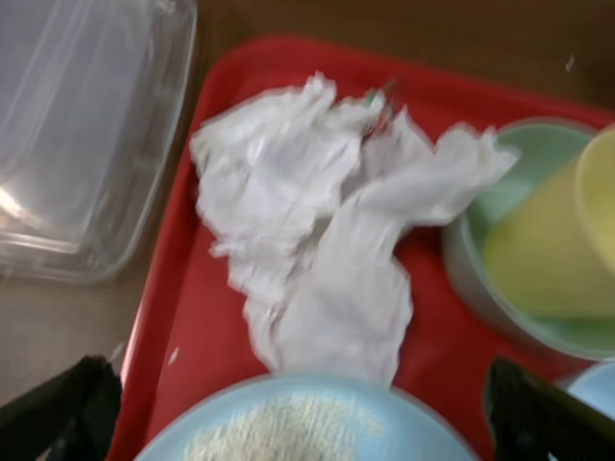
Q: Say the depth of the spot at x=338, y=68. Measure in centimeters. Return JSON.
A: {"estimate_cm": 26.2}
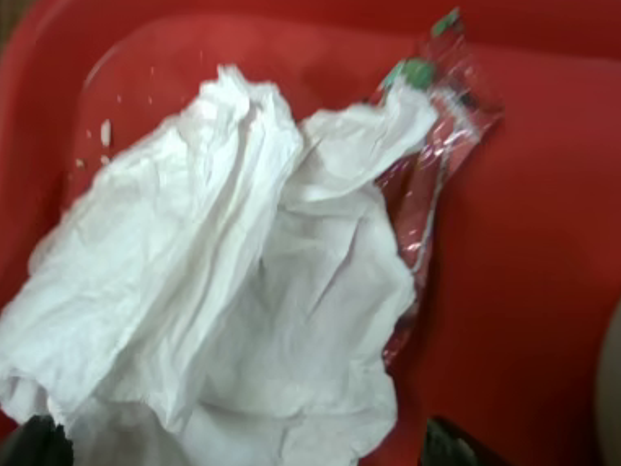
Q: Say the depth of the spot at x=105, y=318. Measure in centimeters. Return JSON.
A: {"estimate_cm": 9.1}
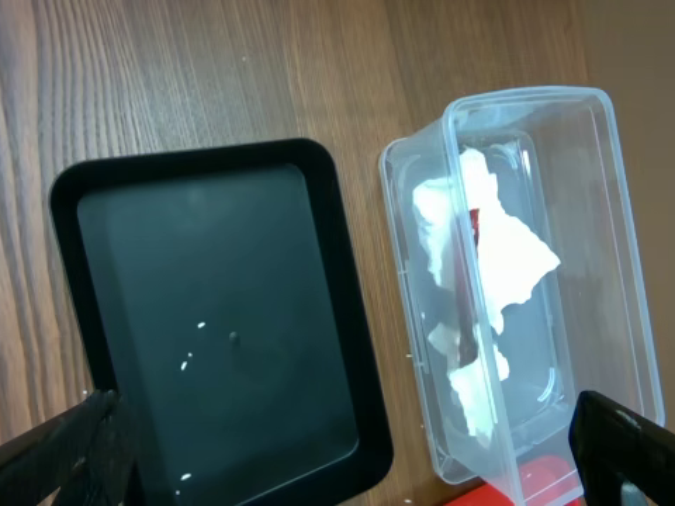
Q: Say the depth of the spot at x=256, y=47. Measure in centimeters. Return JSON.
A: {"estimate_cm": 36.9}
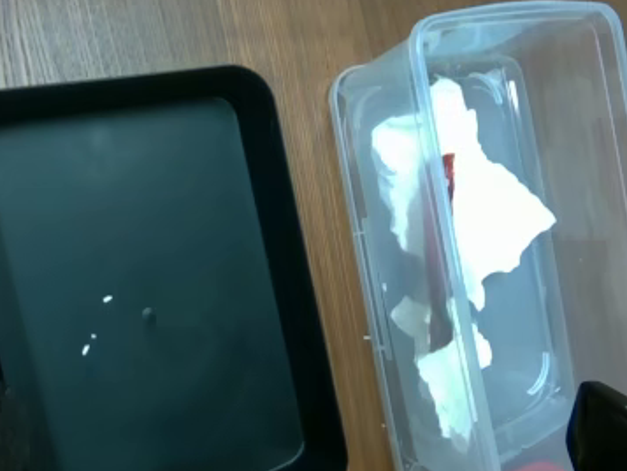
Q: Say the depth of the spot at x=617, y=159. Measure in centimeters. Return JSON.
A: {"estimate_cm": 41.8}
